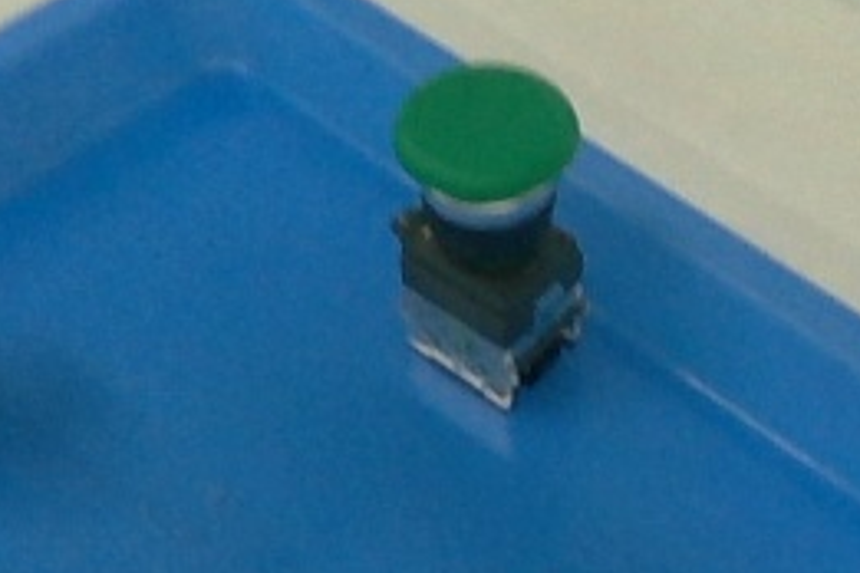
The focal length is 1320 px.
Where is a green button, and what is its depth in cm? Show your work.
Location: (489, 133)
Edges: (397, 135), (578, 135)
Size in pixels = 578 − 397 = 181 px
Physical size ≈ 3.6 cm
Depth = focal length × physical size / size in pixels = 1320 × 3.6 / 181 = 26.3 cm
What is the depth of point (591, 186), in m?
0.316
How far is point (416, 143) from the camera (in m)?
0.263
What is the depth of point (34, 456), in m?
0.302
